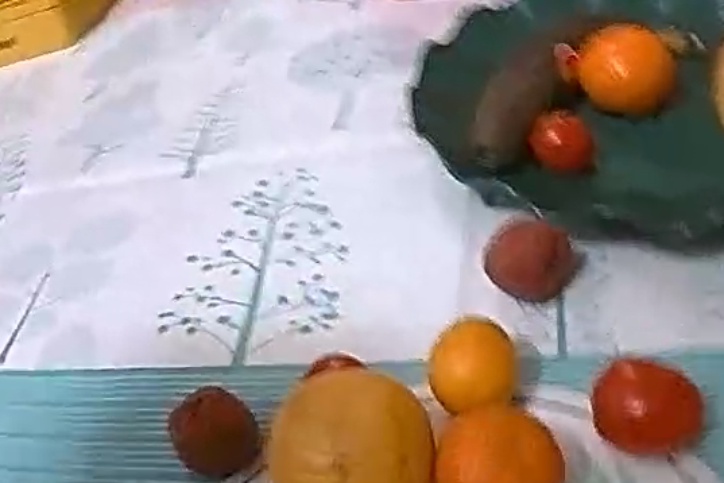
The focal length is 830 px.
Were the fruit near (349, 458) and the tomato near (650, 409) placed side by side, the wider one would be the fruit.
In terms of distance from the viewer, the yellow tissue box near (35, 12) is, compared with the fruit near (349, 458), farther.
In the frame, the tomato near (650, 409) relative to the yellow tissue box near (35, 12) is on the right.
